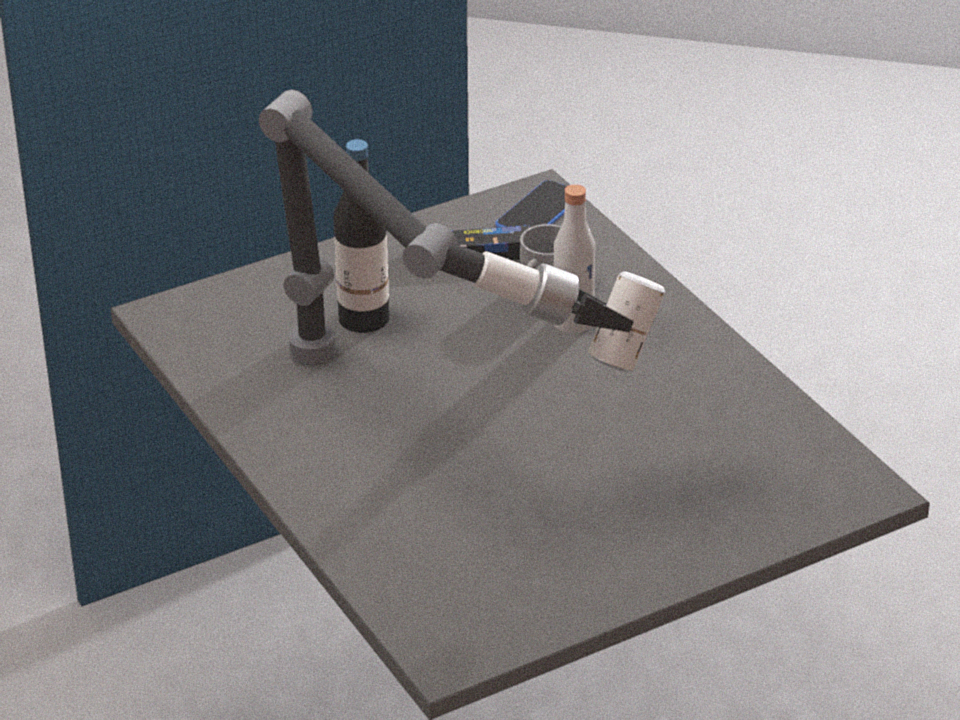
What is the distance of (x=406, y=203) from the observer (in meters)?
4.442

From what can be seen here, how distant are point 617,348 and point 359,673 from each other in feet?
3.935

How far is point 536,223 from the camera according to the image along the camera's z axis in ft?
13.191

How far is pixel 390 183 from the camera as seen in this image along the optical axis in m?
4.400

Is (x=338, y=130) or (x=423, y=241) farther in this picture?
(x=338, y=130)

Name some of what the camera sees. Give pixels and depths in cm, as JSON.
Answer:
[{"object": "bottle", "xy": [360, 260], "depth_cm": 372.5}, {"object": "can", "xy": [638, 309], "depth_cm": 340.6}]

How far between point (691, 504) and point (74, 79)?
3.970 ft

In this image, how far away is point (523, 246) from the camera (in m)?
3.831

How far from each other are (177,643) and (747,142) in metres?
1.994

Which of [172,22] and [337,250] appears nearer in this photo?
[337,250]

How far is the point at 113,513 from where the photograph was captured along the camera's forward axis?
14.666 ft

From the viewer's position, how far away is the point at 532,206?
4.060 m

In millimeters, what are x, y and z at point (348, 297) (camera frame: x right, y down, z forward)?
(-192, -91, 3770)

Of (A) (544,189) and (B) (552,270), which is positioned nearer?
(B) (552,270)

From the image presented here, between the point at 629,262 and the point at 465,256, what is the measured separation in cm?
64.3

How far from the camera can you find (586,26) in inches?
244.41

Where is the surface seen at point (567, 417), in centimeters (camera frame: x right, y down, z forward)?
(12.3, 8.1, 363.4)

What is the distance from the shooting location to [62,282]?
4158mm
